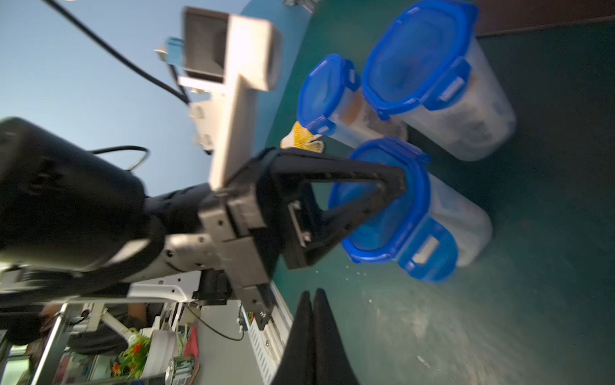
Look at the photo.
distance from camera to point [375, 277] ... 31 centimetres
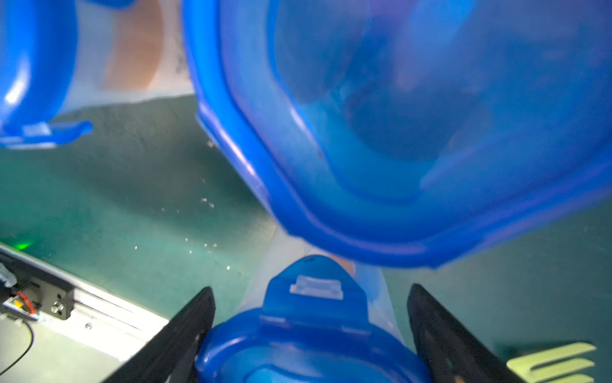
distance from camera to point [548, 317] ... 23 centimetres
